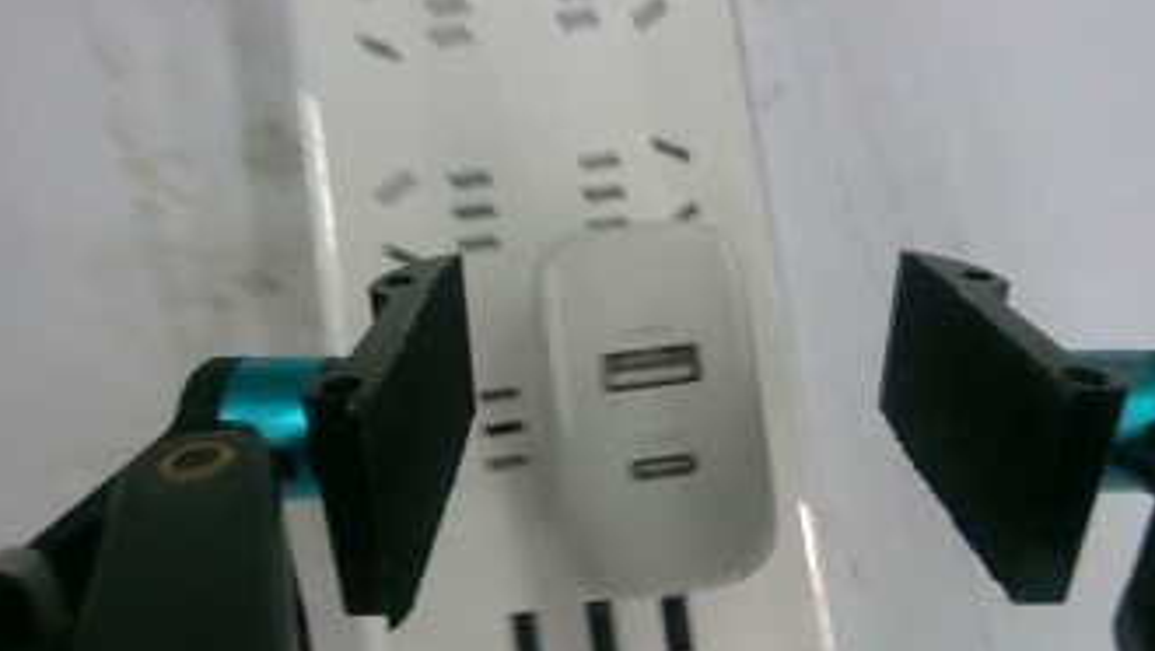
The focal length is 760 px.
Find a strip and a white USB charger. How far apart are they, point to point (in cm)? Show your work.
Strip: at (474, 92), depth ~ 14.4 cm
White USB charger: at (659, 407), depth ~ 13.8 cm
Difference in the image plane ~ 6.9 cm
Depth difference = 14.4 - 13.8 = 0.6 cm
Straight-line distance = sqrt(difference in the image plane**2 + depth difference**2) = sqrt(6.9**2 + 0.6**2) = 6.9 cm
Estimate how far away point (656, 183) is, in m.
0.14
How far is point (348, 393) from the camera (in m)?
0.08
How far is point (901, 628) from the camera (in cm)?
16.6
